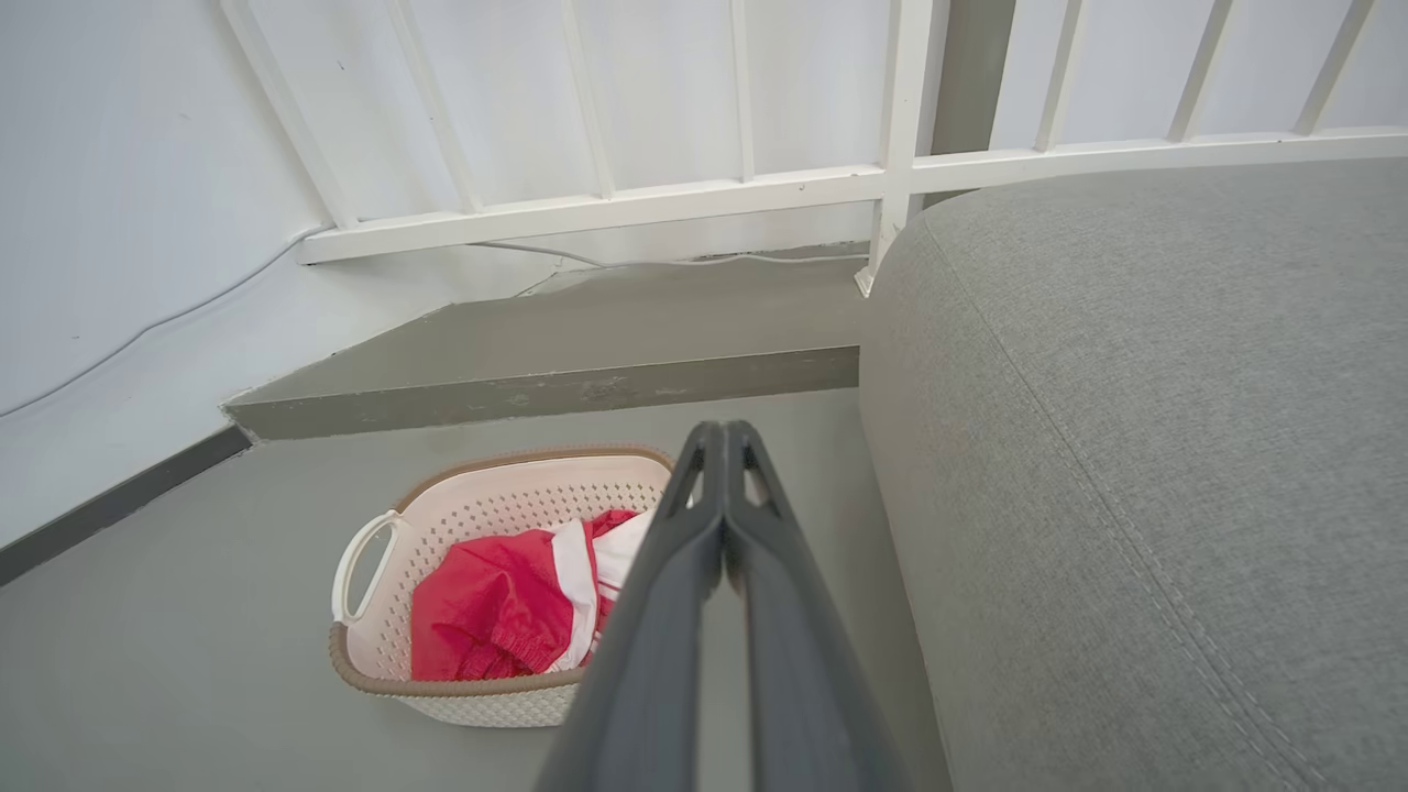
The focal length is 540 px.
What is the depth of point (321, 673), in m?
0.536
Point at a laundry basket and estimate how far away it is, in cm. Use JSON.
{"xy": [515, 493], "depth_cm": 56.2}
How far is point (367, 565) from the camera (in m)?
0.630
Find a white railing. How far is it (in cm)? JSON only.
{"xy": [902, 177], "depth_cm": 74.1}
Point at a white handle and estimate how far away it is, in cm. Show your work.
Pixel: (388, 520)
Edge pixels: (334, 618), (391, 510)
Apparent size = sqrt((391 - 334)**2 + (618 - 510)**2) = 122 px
Physical size ~ 10.1 cm
Distance = focal length * physical size / apparent size = 540 * 10.1 / 122 = 44.7 cm
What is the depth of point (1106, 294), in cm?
30.6
